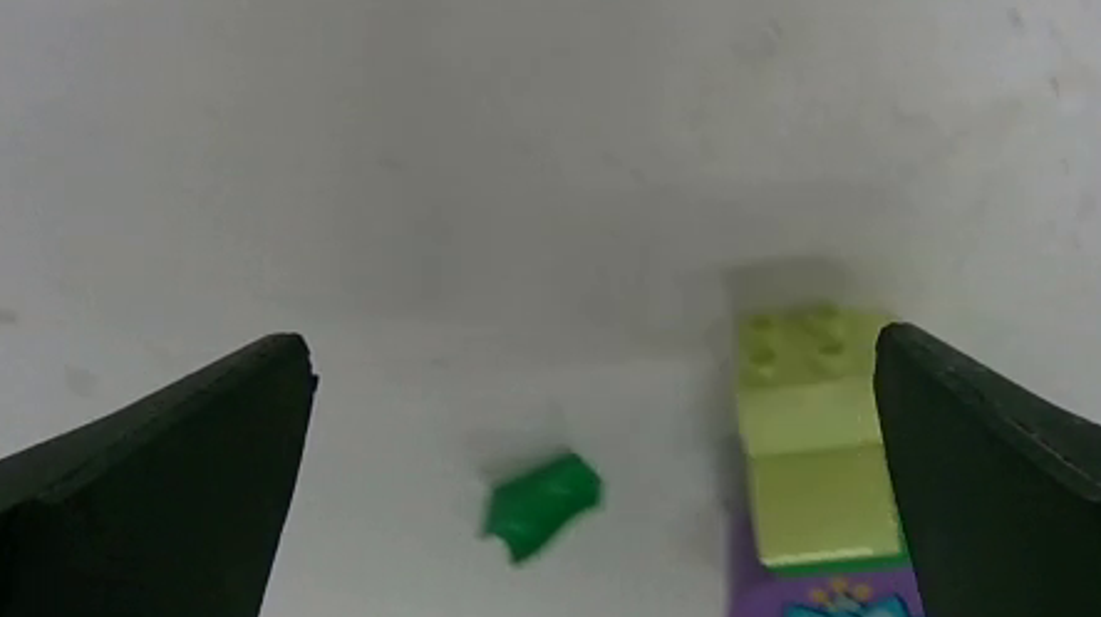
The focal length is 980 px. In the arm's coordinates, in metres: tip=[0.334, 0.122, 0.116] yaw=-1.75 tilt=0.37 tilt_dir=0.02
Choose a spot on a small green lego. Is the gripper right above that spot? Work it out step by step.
Small green lego: pixel (546, 499)
Going straight down, the gripper lands at: (630, 129)
Offset right in the image ≈ -0.026 m
Offset up in the image ≈ -0.119 m
Image right, in the arm's axes = (cos(yaw), sin(yaw)) = (cos(-1.75), sin(-1.75)) = (-0.178, -0.984)
Image up, in the arm's axes = (-sin(yaw), cos(yaw)) = (0.984, -0.178)
Move = offset right · image right + offset up · image up = -0.026 · (-0.178, -0.984) + (-0.119) · (0.984, -0.178) = (-0.112, 0.047) m
New position = tip + move = (0.334, 0.122) + (-0.112, 0.047) = (0.222, 0.169) m
Length of the move = √((-0.112)² + 0.047²) = 0.121 m
Lined up (within 0.02 m)? 0.121 ≥ 0.02, so no
